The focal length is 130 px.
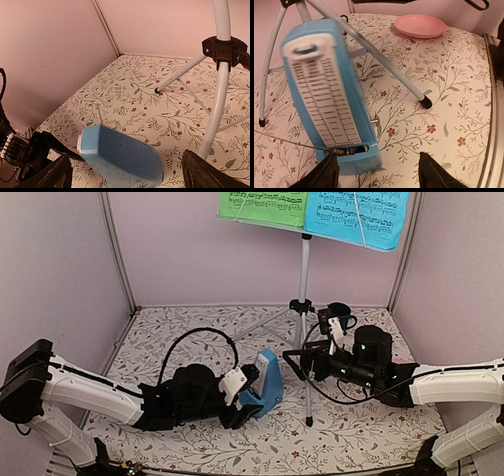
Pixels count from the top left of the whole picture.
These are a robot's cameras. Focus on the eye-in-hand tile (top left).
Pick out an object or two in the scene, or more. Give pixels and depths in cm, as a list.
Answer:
- tripod legs (177,76): 26.7 cm

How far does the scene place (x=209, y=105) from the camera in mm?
327

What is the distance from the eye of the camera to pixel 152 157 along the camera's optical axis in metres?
0.233

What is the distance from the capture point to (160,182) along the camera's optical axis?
0.227 m

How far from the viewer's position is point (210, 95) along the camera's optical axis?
349mm

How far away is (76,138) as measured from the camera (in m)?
0.426

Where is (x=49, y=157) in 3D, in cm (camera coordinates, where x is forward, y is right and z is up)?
(39.3, -27.9, -23.7)

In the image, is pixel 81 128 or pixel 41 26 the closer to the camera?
pixel 81 128

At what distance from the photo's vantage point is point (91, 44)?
2.488 ft

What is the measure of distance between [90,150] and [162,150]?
22.2 centimetres

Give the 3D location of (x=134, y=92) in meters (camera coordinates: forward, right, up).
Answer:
(0.505, 0.036, 0.005)

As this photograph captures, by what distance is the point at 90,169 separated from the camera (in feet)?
1.035

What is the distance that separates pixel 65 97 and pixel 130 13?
1.943 feet

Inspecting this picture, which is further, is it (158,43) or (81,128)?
(158,43)

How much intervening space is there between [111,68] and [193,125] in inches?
21.67

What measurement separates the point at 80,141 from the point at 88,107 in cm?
41.2

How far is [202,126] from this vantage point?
0.292 metres

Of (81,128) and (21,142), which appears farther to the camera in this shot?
(81,128)
